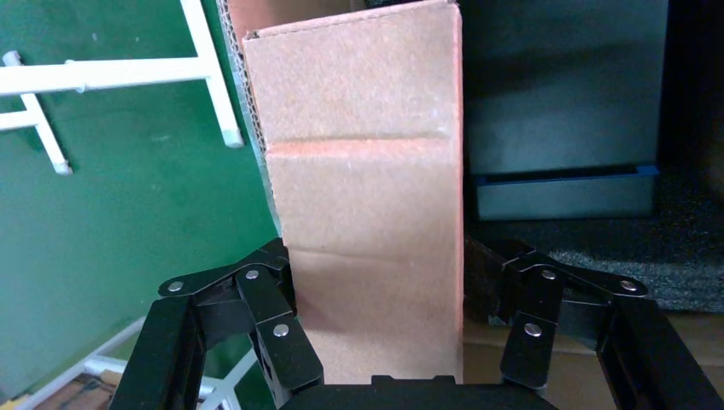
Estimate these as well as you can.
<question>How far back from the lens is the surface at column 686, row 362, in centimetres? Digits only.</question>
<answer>8.4</answer>
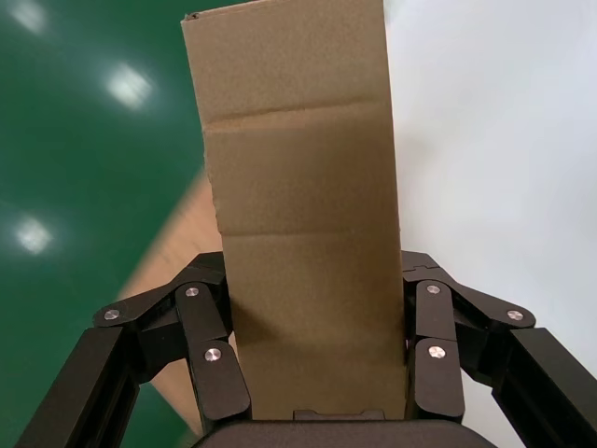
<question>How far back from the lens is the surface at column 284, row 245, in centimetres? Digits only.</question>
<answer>12.3</answer>
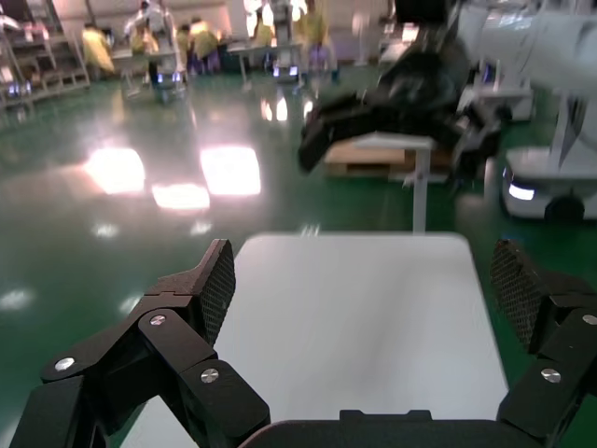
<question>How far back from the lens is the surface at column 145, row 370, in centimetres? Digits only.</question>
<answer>10.5</answer>
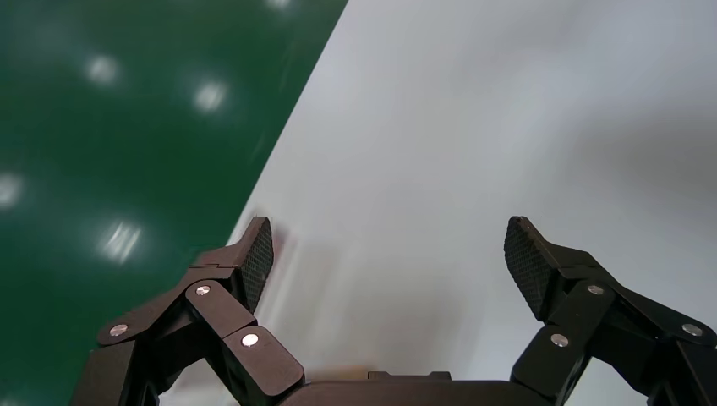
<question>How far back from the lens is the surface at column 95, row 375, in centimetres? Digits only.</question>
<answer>7.8</answer>
